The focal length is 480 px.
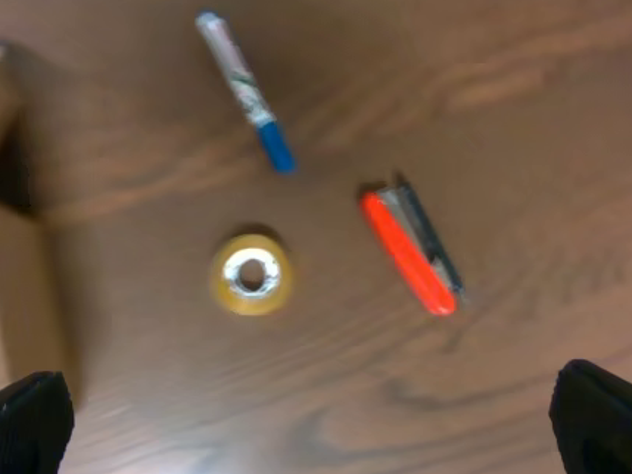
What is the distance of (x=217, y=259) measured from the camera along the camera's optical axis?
13.41 inches

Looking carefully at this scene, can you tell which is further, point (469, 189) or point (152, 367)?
point (469, 189)

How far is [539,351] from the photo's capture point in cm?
37.9

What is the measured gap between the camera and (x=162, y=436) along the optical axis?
32.1 cm

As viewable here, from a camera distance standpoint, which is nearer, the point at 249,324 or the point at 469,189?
the point at 249,324

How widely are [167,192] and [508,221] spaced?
0.885 feet

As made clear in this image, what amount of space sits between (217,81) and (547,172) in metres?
0.28

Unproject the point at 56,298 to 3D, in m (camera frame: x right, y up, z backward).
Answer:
(-0.180, -0.042, -0.323)

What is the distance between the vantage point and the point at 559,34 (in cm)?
43.0

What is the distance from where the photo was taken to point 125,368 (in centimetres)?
32.4

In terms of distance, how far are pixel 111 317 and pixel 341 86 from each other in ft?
0.81

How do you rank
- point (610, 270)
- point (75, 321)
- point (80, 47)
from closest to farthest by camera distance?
1. point (75, 321)
2. point (80, 47)
3. point (610, 270)

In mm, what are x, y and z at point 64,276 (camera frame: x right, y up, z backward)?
(-176, -27, -326)

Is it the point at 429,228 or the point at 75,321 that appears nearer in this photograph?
the point at 75,321

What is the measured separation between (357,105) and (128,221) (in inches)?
7.80

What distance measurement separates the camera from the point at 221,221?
0.35m

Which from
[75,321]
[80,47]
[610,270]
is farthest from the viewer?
[610,270]

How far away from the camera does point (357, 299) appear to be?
1.180 ft

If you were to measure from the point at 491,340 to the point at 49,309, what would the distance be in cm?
31.9

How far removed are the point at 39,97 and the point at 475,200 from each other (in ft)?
1.13

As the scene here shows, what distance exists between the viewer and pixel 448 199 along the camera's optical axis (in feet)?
1.27

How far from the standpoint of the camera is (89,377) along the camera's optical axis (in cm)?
31.8

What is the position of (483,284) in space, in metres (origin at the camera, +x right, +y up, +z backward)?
(0.131, -0.037, -0.380)
